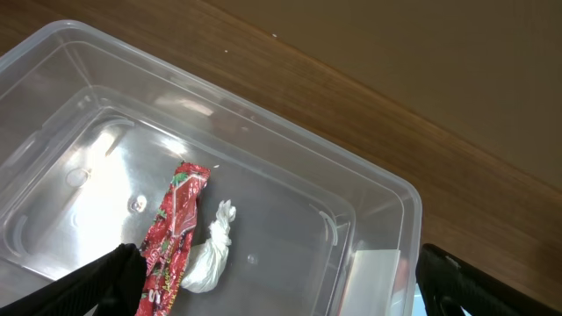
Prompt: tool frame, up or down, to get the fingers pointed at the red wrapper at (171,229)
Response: down

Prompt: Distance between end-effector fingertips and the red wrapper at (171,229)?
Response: 7.1 inches

